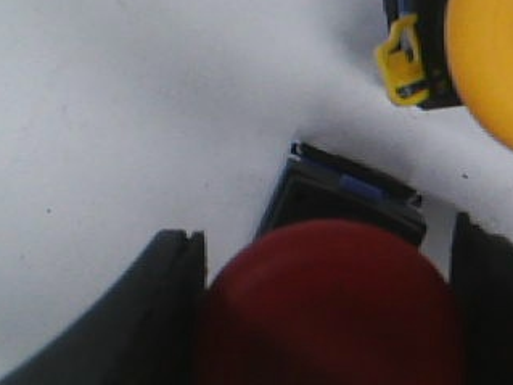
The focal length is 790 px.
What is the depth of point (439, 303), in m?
0.110
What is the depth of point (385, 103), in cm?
18.1
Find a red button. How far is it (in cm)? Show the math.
Location: (328, 361)
Edge pixels: (196, 360), (463, 360)
Size in pixels = 463 − 196 = 267 px
Physical size ≈ 3.7 cm
Depth = focal length × physical size ÷ size in pixels = 790 × 3.7 ÷ 267 = 10.9 cm
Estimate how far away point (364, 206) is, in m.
0.163
